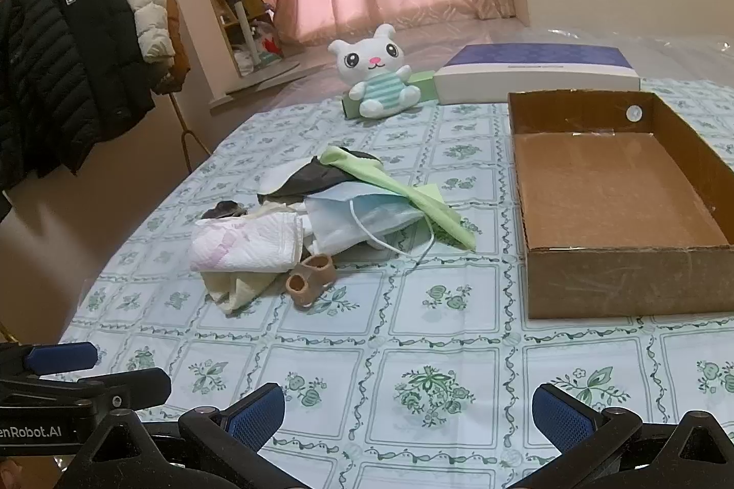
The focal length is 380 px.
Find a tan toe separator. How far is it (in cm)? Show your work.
Position in the image: (310, 277)
Opposite edges: (297, 265), (323, 292)
Span in the image = √((323 − 297)² + (292 − 265)²) = 37 px
Real span ≈ 3.3 cm
Depth = focal length × real span / span in the image = 380 × 3.3 / 37 = 33.9 cm
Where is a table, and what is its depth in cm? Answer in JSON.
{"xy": [435, 331], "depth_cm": 28.4}
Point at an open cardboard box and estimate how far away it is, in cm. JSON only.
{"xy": [650, 280], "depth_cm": 22.0}
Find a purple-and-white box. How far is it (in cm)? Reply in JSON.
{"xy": [537, 70], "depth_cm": 52.6}
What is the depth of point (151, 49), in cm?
75.8
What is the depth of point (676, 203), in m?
0.320
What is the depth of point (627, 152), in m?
0.403
